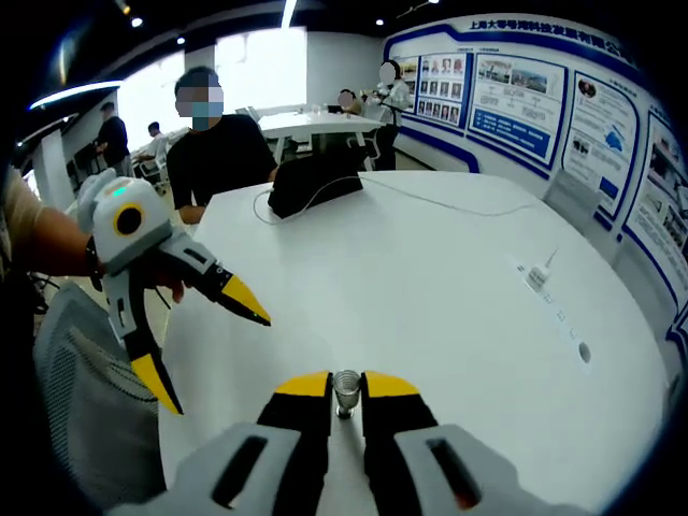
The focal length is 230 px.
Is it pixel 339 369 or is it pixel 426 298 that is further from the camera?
pixel 426 298

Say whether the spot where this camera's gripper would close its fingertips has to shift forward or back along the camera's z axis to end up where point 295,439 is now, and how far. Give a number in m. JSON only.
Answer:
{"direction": "back", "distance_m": 0.077}

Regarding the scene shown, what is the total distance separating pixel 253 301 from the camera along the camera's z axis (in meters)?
0.17

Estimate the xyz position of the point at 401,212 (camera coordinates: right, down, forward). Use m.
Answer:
(0.113, -0.112, 0.459)

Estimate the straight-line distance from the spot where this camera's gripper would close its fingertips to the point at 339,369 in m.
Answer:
0.10

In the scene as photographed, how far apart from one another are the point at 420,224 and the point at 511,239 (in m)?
0.22

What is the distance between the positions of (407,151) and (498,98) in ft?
6.64

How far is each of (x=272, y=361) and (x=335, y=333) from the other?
0.08 meters

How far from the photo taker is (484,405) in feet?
0.57

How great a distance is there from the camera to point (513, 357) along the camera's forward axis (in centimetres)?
21.3

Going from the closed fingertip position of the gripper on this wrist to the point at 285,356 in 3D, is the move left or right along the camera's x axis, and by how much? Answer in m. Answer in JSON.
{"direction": "left", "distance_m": 0.071}

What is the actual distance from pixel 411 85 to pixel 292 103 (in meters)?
2.07

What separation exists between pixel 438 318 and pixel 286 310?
0.19 meters

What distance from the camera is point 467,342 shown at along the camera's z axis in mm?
236

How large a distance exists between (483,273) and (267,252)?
35.7 cm

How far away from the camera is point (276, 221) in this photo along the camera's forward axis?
0.42 metres

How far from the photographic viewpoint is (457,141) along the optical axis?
2279 millimetres

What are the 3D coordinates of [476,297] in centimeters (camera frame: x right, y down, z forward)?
(18.7, 4.6, 28.9)

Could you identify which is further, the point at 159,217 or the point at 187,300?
the point at 187,300

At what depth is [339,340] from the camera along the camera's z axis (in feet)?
0.79

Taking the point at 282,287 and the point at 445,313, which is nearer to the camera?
the point at 445,313

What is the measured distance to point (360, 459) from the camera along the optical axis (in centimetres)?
14.5

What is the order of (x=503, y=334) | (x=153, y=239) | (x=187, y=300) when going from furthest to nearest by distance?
(x=187, y=300), (x=503, y=334), (x=153, y=239)

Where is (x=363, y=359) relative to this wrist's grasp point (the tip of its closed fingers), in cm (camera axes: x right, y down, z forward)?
(1.3, 3.8, 9.9)

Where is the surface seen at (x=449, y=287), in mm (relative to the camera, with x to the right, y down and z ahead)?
(148, 32, 303)

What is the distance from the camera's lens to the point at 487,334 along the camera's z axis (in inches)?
9.52

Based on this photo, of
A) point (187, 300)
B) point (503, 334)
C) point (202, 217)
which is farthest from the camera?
point (202, 217)
